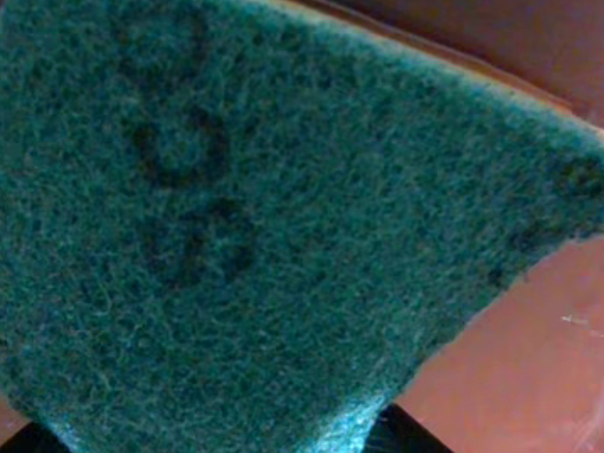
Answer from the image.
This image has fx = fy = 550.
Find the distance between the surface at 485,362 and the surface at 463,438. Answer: roughly 2.2 cm
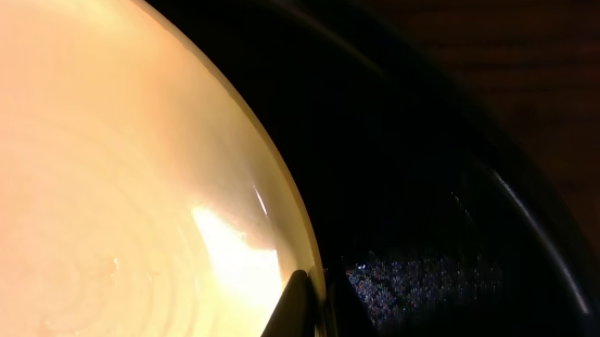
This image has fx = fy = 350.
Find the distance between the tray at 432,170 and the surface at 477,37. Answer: roughly 3.5 cm
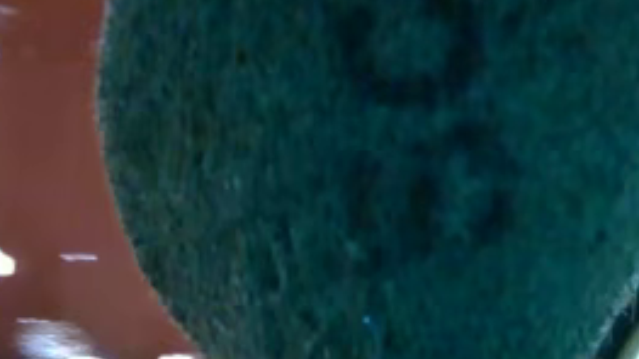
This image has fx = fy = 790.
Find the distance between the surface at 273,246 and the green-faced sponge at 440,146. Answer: roughly 1.7 cm
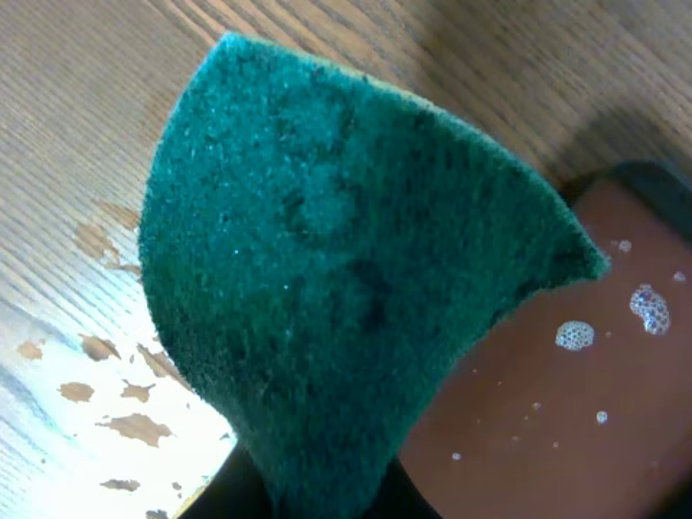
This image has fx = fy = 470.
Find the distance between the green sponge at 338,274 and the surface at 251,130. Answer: roughly 2.4 cm
